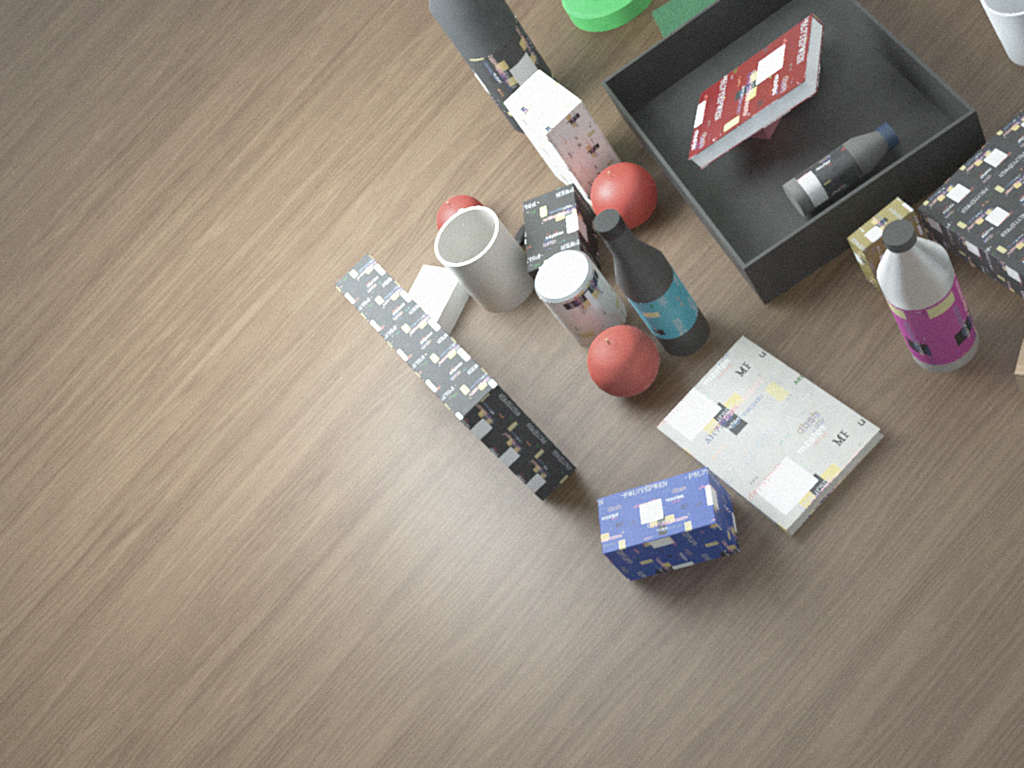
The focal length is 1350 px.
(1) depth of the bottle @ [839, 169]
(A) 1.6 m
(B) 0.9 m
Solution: A
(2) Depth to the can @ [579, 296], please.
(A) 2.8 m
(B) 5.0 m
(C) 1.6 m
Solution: C
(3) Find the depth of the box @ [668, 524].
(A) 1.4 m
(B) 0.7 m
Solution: A
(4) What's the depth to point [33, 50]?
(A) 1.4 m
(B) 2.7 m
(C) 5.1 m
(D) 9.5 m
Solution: B
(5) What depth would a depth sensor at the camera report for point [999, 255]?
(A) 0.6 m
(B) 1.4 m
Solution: B
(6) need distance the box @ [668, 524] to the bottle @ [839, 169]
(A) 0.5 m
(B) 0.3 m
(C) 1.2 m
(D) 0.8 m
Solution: A
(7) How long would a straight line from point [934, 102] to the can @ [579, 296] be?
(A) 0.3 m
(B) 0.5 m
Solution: B
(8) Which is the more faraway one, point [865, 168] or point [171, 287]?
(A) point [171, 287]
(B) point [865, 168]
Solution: A
